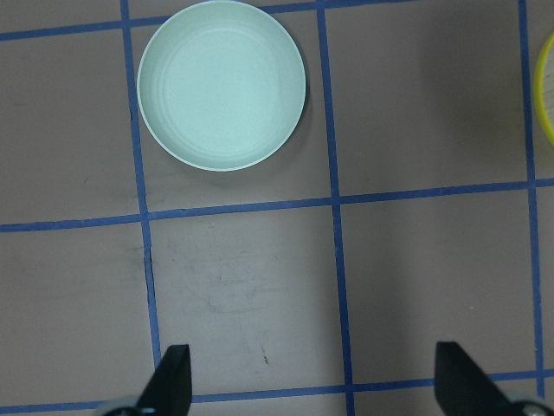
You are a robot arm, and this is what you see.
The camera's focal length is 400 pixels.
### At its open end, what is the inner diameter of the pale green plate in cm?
19

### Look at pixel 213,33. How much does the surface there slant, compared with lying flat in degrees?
12

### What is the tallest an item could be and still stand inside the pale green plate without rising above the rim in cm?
2

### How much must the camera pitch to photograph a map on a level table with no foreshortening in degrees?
3

